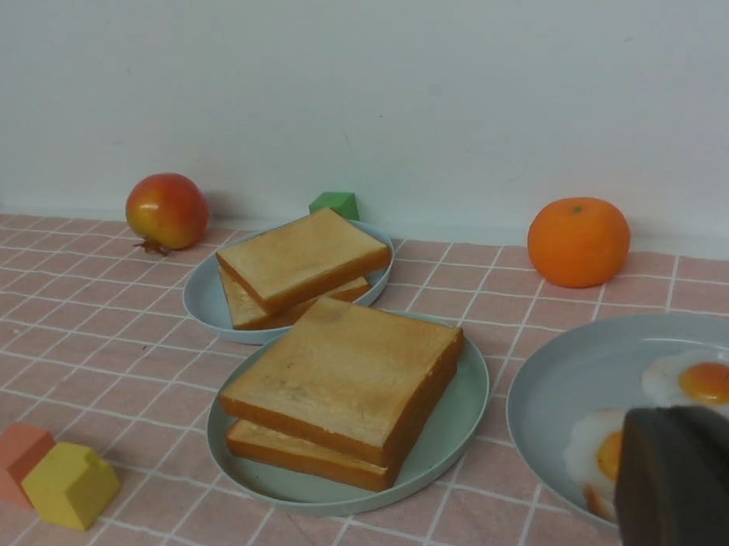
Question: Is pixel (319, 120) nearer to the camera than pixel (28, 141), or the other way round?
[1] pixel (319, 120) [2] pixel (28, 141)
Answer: [1] pixel (319, 120)

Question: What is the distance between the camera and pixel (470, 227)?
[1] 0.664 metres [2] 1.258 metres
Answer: [1] 0.664 metres

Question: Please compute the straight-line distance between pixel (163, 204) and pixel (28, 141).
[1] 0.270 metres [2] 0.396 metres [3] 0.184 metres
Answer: [1] 0.270 metres

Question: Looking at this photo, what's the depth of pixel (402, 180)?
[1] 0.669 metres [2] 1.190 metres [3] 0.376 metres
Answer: [1] 0.669 metres

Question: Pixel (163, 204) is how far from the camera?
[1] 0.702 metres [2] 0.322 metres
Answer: [1] 0.702 metres

